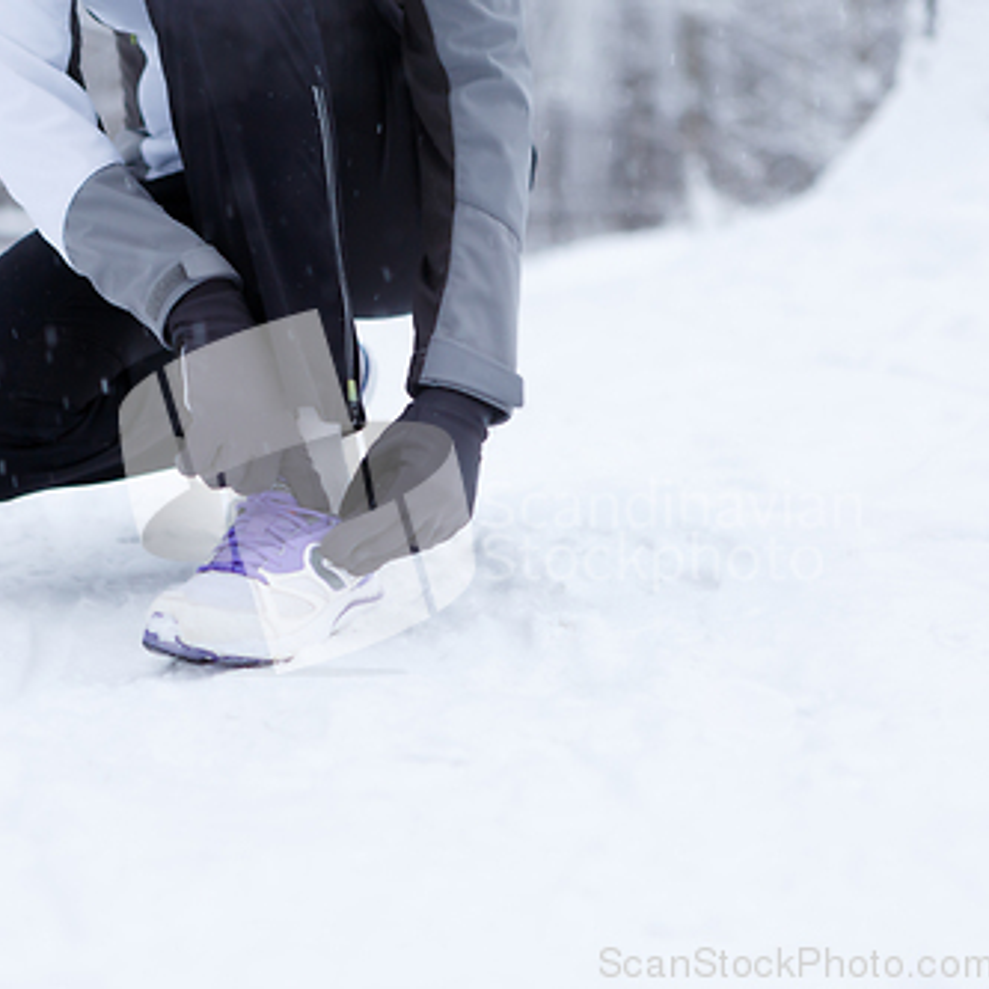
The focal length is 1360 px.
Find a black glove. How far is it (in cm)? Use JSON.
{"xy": [236, 399], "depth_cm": 101.1}
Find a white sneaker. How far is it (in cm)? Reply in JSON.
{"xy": [259, 592], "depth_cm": 100.3}
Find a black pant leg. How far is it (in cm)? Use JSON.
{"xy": [22, 381], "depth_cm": 119.7}
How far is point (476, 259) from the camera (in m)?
1.060
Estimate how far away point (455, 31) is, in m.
1.067
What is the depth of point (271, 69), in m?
1.061
